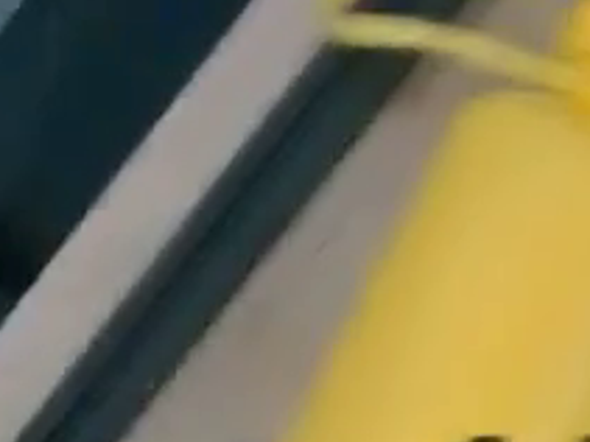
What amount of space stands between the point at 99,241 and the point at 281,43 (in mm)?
73

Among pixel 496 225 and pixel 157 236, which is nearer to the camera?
pixel 496 225

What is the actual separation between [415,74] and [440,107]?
0.012 meters

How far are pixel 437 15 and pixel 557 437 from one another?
121mm

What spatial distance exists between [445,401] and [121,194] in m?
0.115

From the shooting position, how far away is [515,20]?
0.252 metres

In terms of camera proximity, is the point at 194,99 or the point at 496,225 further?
the point at 194,99

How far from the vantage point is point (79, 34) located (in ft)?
3.481

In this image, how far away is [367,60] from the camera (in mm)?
245

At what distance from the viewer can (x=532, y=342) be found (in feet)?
0.612

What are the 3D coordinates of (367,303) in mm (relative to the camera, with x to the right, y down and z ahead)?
(17, 19, 206)

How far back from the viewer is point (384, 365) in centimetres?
19.5

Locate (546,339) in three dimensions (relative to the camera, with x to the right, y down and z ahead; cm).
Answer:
(5.4, 2.5, 18.7)

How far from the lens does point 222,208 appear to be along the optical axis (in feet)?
0.814

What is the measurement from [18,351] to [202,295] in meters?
0.054

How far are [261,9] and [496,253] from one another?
0.104 metres

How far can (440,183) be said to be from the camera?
200 mm

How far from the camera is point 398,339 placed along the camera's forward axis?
0.195 metres

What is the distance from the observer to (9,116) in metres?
1.074

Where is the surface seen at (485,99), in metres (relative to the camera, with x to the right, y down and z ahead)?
(0.042, -0.027, 0.200)
